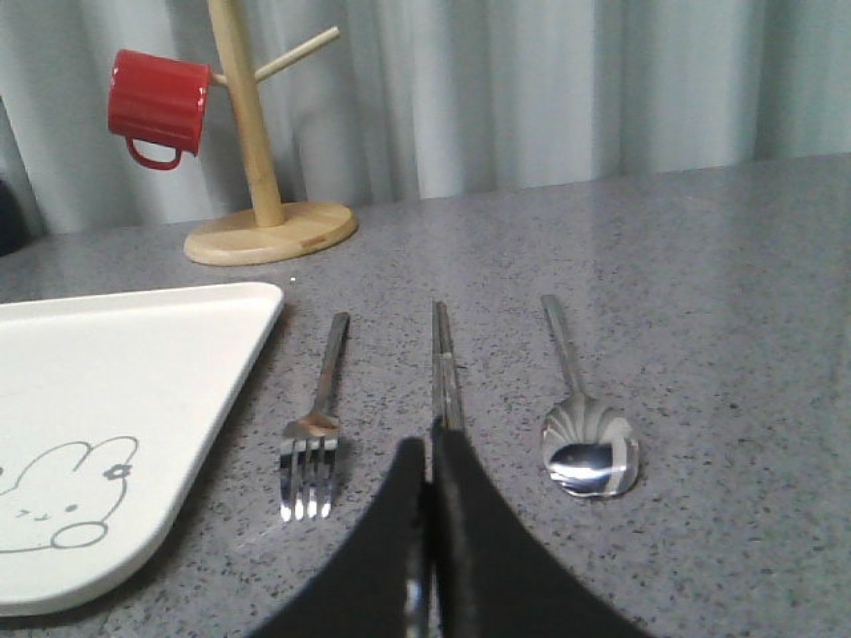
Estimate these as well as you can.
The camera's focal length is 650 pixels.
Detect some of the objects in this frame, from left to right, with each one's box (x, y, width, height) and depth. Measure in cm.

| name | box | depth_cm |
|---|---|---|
| white tray | [0, 283, 283, 332] | 33.4 |
| red mug | [108, 49, 102, 121] | 48.6 |
| wooden mug rack | [183, 0, 175, 266] | 56.5 |
| silver fork | [279, 312, 71, 210] | 26.1 |
| silver spoon | [541, 295, 99, 202] | 25.1 |

